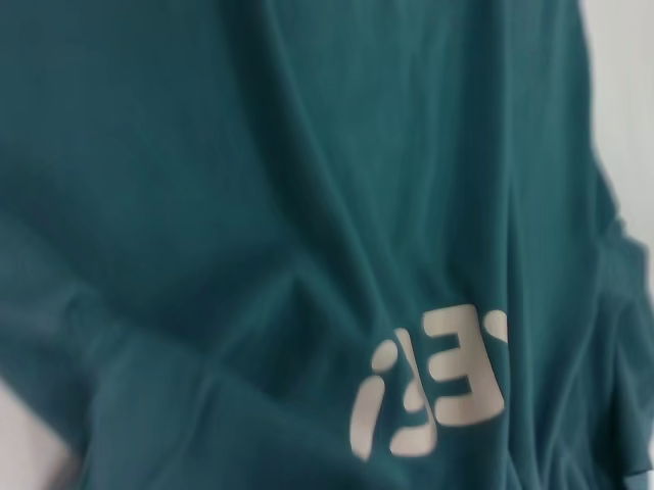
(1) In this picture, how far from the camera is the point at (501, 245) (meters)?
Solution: 0.301
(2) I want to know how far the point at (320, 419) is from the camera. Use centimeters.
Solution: 22.4
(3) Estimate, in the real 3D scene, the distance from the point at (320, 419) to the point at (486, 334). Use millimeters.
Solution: 105
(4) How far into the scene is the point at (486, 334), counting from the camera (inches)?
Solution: 11.5
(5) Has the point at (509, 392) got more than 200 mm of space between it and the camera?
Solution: Yes
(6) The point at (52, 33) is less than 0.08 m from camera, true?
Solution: No
